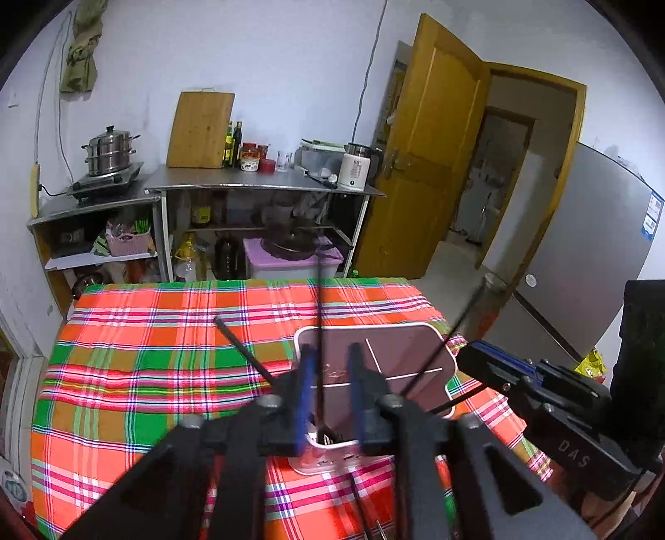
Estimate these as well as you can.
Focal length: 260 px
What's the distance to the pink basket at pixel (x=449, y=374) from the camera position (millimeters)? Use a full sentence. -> From where the picture was taken, the pink basket at pixel (x=449, y=374) is about 220 mm away.
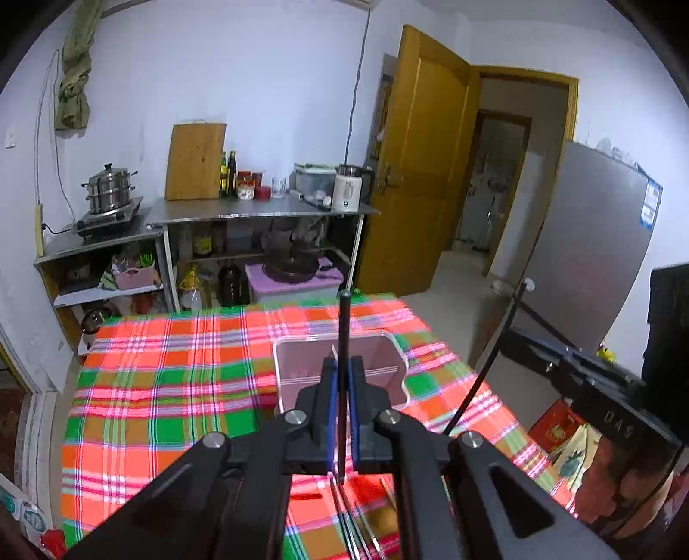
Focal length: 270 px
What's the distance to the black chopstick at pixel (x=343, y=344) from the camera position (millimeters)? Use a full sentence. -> From where the picture was taken, the black chopstick at pixel (x=343, y=344) is about 111 mm away.
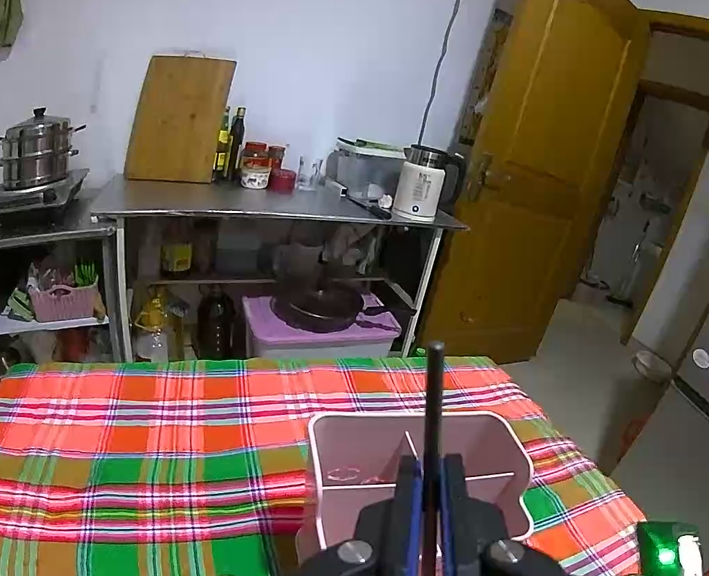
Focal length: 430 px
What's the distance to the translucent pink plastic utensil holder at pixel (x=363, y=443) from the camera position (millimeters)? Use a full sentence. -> From where the picture was taken, the translucent pink plastic utensil holder at pixel (x=363, y=443) is about 283 mm away.
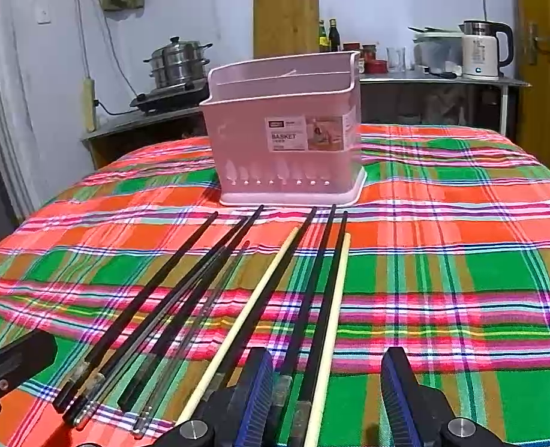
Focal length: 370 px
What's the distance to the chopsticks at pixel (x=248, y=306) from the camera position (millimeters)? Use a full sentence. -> From where the picture was taken, the chopsticks at pixel (x=248, y=306) is about 226 mm away.
